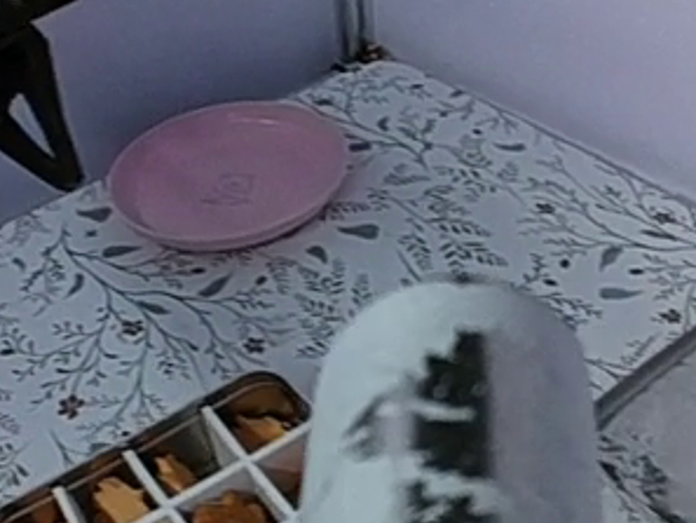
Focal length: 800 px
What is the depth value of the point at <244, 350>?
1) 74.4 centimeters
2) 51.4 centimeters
2)
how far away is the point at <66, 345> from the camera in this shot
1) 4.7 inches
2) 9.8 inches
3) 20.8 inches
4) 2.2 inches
3)
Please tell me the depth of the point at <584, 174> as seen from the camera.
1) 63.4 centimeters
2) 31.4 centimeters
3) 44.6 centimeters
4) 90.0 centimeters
1)
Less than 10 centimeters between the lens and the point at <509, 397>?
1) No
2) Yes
2)
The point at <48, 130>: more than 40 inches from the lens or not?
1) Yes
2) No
2)
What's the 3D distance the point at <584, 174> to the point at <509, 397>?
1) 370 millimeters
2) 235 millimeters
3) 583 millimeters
3)
